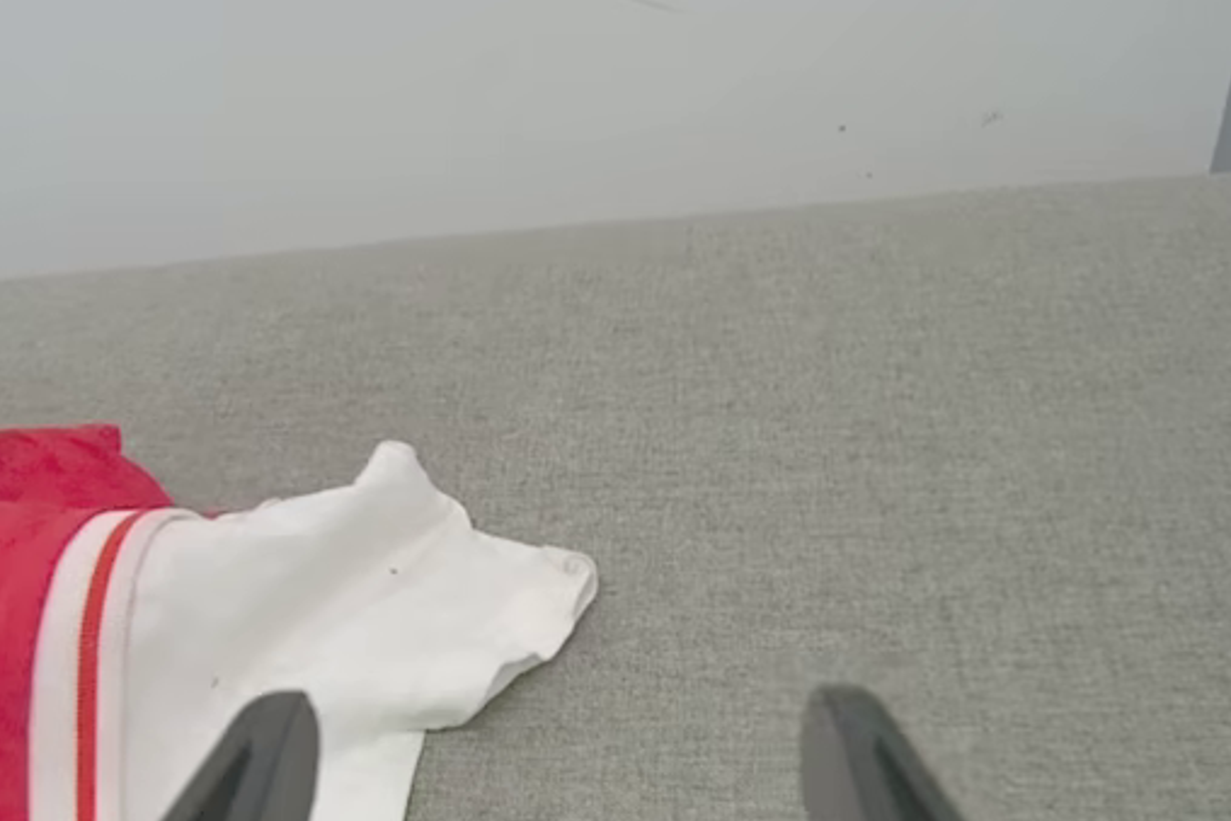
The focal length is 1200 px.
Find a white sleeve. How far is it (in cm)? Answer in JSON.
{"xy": [333, 596], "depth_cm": 25.4}
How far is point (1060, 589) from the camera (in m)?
0.257
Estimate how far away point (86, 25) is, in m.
0.531
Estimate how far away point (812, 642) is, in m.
0.254
